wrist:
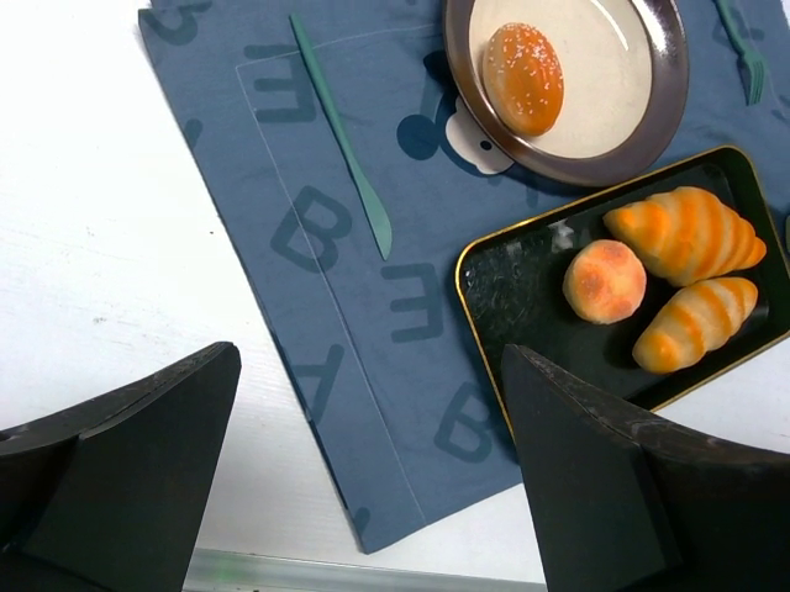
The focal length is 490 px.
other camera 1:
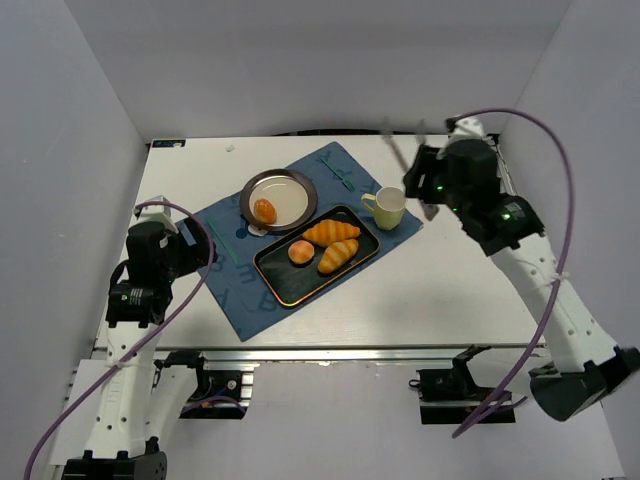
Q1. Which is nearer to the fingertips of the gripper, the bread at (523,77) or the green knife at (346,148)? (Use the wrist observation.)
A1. The green knife

